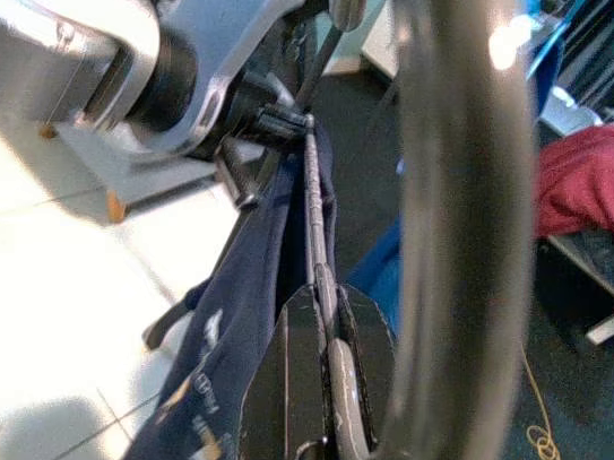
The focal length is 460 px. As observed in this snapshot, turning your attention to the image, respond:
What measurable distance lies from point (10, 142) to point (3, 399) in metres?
0.636

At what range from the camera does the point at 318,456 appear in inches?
2.37

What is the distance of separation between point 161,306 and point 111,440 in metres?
0.285

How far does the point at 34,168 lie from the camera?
1071 millimetres

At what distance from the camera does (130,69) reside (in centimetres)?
18.8

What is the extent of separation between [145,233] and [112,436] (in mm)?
468

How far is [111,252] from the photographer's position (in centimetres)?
101.7

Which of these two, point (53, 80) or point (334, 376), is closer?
point (334, 376)

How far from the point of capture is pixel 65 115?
189mm

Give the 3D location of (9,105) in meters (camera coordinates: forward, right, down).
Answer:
(0.171, -0.114, -0.048)

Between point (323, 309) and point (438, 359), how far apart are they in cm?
3.7

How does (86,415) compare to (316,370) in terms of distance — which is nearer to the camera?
(316,370)

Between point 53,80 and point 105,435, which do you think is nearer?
point 53,80

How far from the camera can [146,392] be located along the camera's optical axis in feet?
2.822

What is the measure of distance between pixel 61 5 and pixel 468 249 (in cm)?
17.5

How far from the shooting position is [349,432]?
6.3 centimetres

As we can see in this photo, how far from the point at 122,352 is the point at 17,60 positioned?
0.833 m

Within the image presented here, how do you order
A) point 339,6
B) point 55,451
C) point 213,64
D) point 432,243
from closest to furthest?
point 432,243 → point 339,6 → point 213,64 → point 55,451

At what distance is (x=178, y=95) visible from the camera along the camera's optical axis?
207 mm

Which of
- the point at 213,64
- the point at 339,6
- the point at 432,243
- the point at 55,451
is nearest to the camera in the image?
the point at 432,243

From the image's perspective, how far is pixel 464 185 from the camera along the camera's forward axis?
0.171ft

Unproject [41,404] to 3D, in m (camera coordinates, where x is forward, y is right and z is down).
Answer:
(0.776, -0.467, 0.306)

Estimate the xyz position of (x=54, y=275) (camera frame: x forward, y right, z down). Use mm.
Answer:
(930, -527, 94)
